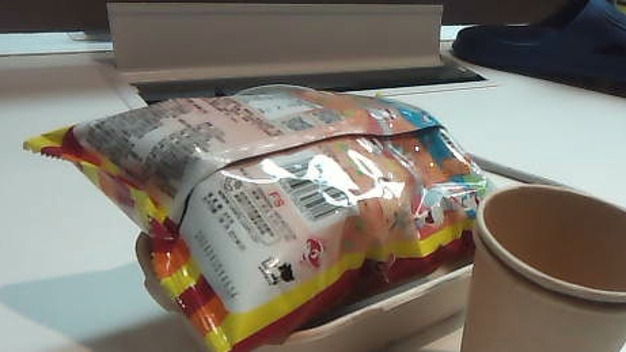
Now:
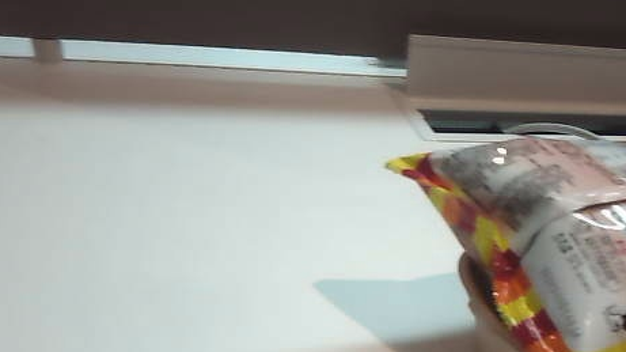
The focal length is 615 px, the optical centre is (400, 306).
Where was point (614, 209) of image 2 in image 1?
[267, 162]
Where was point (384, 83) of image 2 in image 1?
[94, 59]
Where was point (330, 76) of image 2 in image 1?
[26, 57]
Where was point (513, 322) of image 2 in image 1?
[176, 294]
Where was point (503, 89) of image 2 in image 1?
[227, 54]
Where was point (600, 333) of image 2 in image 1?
[258, 289]
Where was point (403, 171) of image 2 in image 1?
[44, 149]
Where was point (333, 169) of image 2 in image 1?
[23, 159]
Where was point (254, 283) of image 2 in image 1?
out of view
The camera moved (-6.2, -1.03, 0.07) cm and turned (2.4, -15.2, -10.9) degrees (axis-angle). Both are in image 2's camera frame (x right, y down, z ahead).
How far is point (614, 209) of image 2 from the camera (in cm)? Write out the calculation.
Same point in image 1: (267, 162)
Lens distortion: small
Without the rotation = (267, 162) rotated by (-2.4, 15.2, 10.9) degrees = (458, 184)
Parallax in x = 458 - 614 = -156 px
Pixels from centre = 458 - 400 = 58 px
Depth = (focal length × move right - pixels from centre × move ahead) / parallax = (615 × (-6.2) - 58 × 0.07) / (-156) = (-3813 - 4.06) / (-156) = -3817.06 / (-156) = 24.5 cm
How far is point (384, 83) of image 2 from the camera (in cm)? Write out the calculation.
Same point in image 1: (94, 59)
Lens distortion: small
Without the rotation = (94, 59) rotated by (-2.4, 15.2, 10.9) degrees = (323, 73)
Parallax in x = 323 - 384 = -61 px
Pixels from centre = 323 - 400 = -77 px
Depth = (focal length × move right - pixels from centre × move ahead) / parallax = (615 × (-6.2) - (-77) × 0.07) / (-61) = (-3813 - (-5.39)) / (-61) = -3807.61 / (-61) = 62.4 cm
